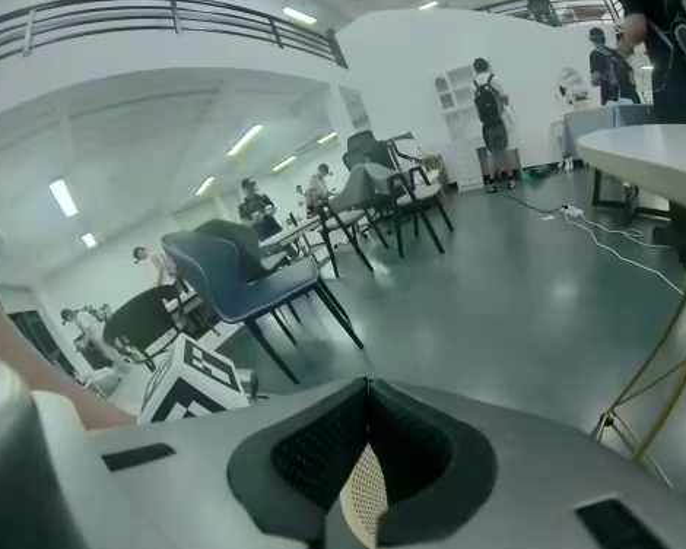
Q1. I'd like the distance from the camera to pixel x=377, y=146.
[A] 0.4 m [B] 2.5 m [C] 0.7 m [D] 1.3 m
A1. [B] 2.5 m

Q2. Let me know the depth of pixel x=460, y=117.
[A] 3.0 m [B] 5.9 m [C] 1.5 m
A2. [A] 3.0 m

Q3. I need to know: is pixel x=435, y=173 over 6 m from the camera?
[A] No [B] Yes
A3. [A] No

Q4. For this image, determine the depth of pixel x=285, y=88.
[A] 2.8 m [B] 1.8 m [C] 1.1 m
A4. [A] 2.8 m

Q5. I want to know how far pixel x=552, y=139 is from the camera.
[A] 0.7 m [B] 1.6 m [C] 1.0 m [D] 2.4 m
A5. [D] 2.4 m

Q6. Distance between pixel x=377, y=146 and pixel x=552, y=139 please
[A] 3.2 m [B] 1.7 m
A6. [A] 3.2 m

